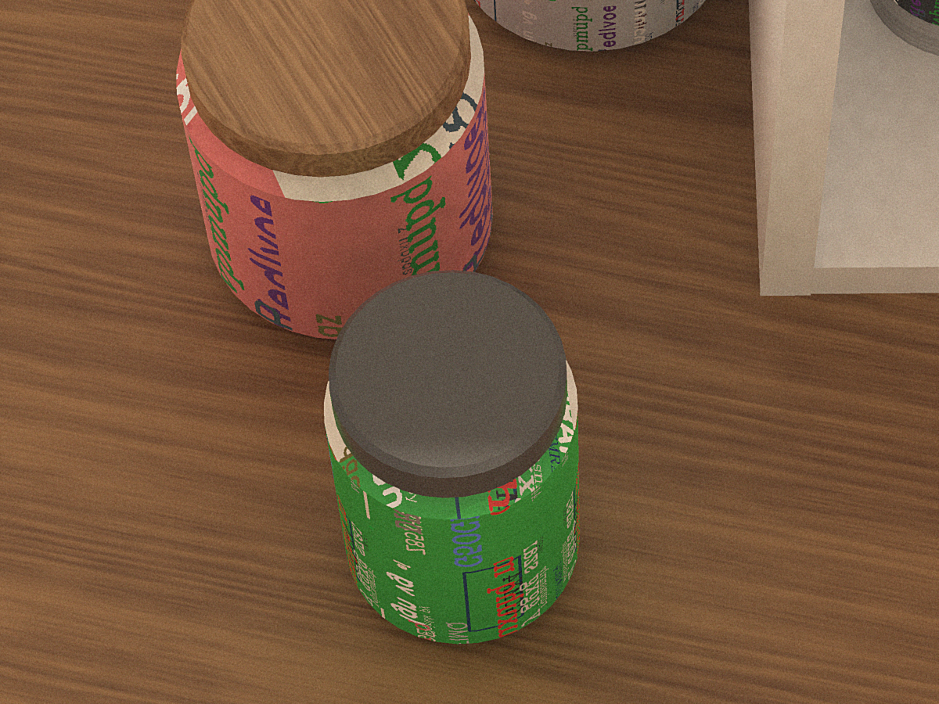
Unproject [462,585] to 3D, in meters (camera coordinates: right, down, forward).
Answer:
(-0.002, 0.062, 0.810)

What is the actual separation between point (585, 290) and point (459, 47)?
0.355 feet

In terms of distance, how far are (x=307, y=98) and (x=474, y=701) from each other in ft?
0.568

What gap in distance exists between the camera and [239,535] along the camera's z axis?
0.869m

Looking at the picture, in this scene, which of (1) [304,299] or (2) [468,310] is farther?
(1) [304,299]

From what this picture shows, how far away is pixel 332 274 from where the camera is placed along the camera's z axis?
860 millimetres

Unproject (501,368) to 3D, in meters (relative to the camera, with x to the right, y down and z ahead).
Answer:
(0.008, 0.004, 0.774)

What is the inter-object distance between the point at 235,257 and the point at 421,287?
0.350 feet

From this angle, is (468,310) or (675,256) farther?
(675,256)

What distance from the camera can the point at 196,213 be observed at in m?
0.924

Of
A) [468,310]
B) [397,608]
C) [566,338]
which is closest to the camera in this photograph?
[468,310]

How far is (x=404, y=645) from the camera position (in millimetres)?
850

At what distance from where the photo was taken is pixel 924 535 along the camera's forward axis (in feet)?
2.823

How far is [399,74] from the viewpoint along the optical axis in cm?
82.3

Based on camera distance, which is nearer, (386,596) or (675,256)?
(386,596)

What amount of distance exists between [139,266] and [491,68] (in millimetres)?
127

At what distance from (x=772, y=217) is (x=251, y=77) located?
6.12 inches

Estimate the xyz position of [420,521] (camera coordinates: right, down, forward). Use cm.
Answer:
(-1.3, 4.4, 77.8)

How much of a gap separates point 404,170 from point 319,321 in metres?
0.074

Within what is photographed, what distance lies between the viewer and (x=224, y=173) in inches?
32.85

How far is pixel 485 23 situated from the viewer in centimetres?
95.5

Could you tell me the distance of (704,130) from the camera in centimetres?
93.2

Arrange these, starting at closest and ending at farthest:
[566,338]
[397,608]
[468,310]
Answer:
[468,310], [397,608], [566,338]
